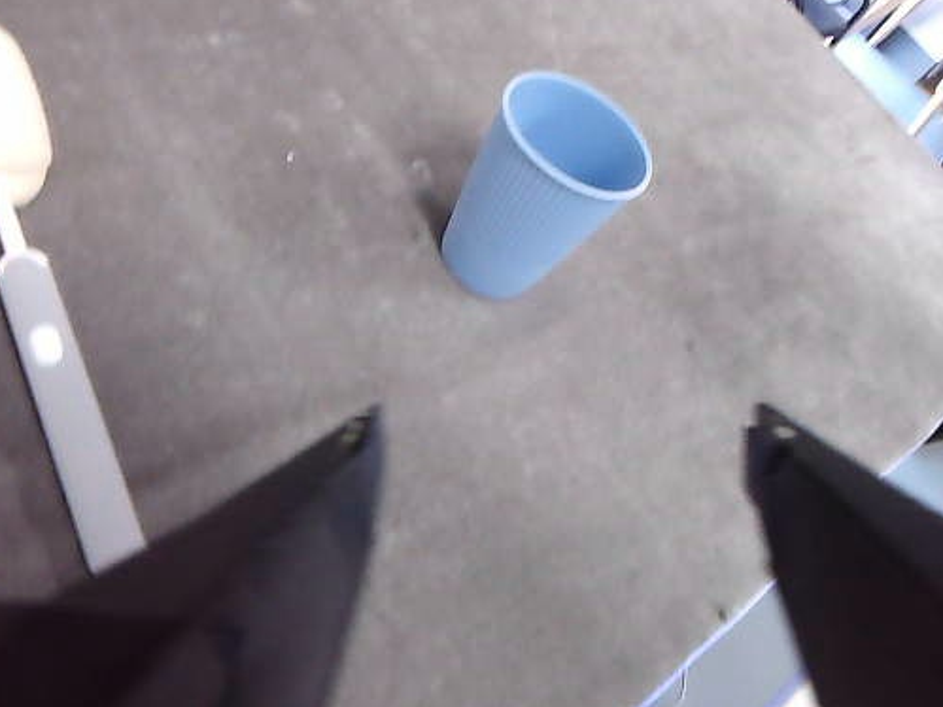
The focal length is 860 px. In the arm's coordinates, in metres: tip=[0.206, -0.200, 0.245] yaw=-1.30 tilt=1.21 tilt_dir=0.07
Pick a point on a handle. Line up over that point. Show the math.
Handle: at (67, 413)
Going straight down, the gripper lands: below the picture
Gap right in the picture ≈ -0.093 m
Gap up in the picture ≈ 0.115 m
Picture right, in the arm's axes = (cos(yaw), sin(yaw)) = (cos(-1.30), sin(-1.30)) = (0.267, -0.964)
Picture up, in the arm's axes = (-sin(yaw), cos(yaw)) = (0.964, 0.267)
Move = gap right · picture right + gap up · picture up = -0.093 · (0.267, -0.964) + 0.115 · (0.964, 0.267) = (0.086, 0.120) m
Goal = tip + move = (0.206, -0.200) + (0.086, 0.120) = (0.292, -0.080) m
Distance to move = √(0.086² + 0.120²) = 0.148 m
Already lined up (within 0.02 m)? 0.148 ≥ 0.02, so no
